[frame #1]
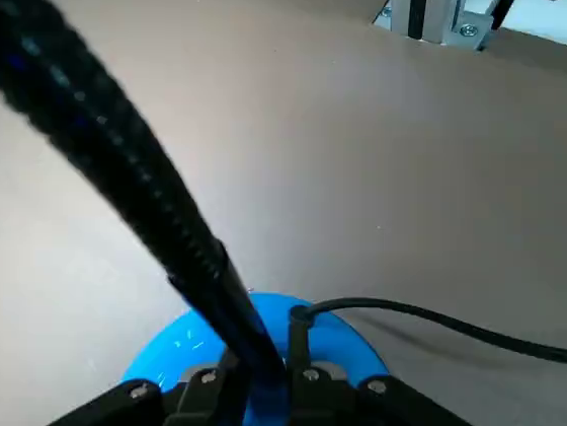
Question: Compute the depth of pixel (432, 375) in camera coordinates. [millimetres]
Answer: 176 mm

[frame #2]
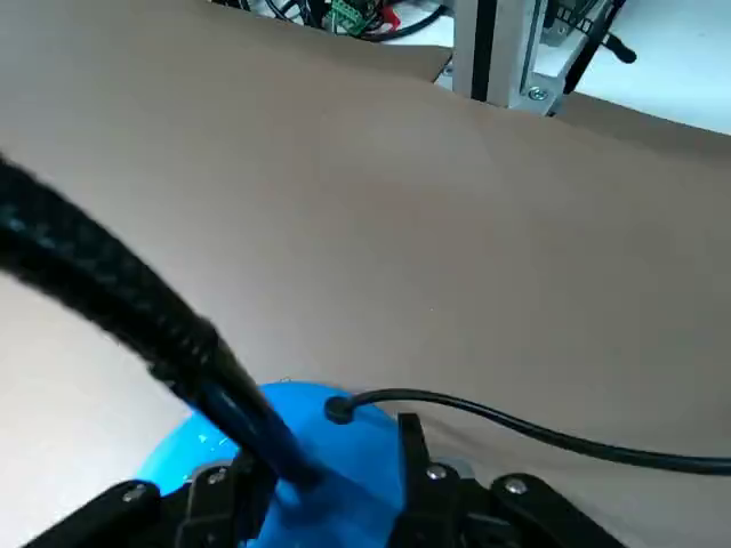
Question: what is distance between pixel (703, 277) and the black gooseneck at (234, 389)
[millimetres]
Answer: 225 mm

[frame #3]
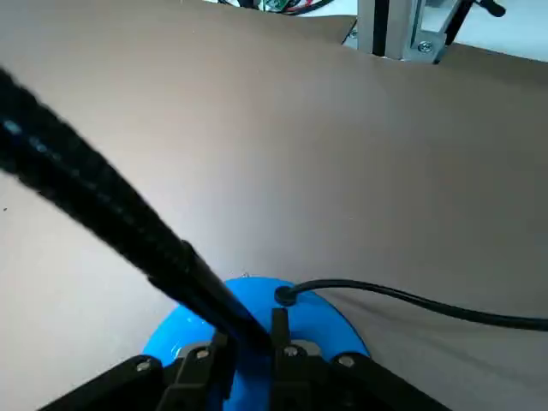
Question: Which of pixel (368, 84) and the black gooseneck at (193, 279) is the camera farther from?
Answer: pixel (368, 84)

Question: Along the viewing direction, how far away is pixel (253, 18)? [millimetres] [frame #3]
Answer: 344 mm

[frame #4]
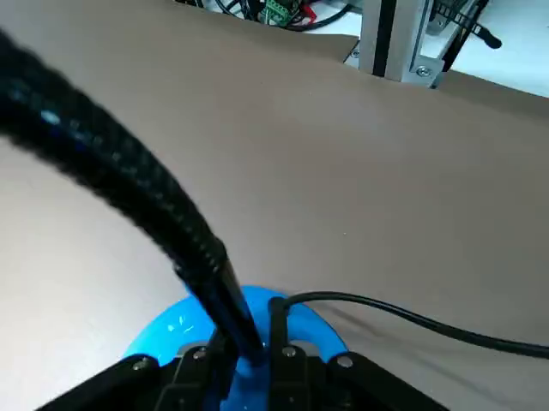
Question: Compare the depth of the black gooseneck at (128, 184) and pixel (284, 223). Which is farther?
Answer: pixel (284, 223)

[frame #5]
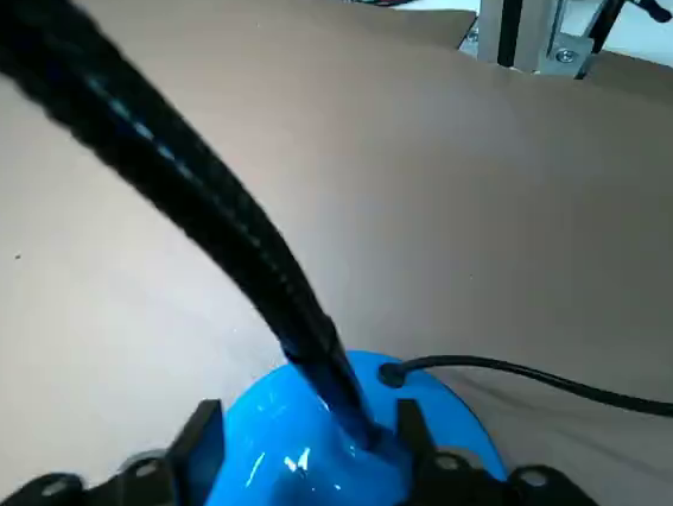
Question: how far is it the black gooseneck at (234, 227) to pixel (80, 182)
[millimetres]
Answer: 321 mm

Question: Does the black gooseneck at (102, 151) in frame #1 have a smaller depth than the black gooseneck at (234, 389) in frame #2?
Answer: yes

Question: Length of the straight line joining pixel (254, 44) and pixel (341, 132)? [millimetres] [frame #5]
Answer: 127 mm

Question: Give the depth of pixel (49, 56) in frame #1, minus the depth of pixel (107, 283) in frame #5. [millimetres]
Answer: -243 mm

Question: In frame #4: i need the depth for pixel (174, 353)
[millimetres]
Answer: 171 mm

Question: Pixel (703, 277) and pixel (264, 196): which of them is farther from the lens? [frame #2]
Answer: pixel (264, 196)

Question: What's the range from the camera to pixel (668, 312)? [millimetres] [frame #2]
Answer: 201 mm

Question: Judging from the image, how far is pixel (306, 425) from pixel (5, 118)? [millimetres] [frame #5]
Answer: 378 mm

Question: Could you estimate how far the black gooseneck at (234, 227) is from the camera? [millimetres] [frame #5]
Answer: 62 mm

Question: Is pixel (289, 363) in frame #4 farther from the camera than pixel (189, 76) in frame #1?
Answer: no

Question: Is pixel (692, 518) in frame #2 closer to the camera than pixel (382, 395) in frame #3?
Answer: no

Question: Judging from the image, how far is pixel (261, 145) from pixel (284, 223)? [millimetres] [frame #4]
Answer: 75 mm

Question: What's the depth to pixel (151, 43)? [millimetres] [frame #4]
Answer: 365 mm

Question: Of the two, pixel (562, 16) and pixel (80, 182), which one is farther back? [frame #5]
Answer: pixel (80, 182)

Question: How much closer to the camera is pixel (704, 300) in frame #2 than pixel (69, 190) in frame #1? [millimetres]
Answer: 71 mm

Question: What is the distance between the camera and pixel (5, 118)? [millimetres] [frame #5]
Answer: 387 mm

